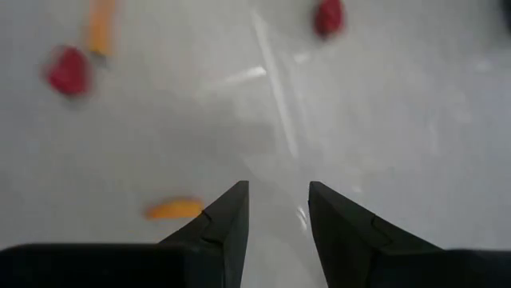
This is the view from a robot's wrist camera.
fingertip-to-red pepper lateral offset (millimetres; positive means right): -158
hand lateral shift for the orange stick (millimetres; use signs: + is right): -85
vertical aim offset for the orange stick, gripper frame (millimetres; positive means up): -81
the orange stick depth (from camera) (millimetres): 234
the red pepper ahead of fingertips along the tool axis (millimetres): 113
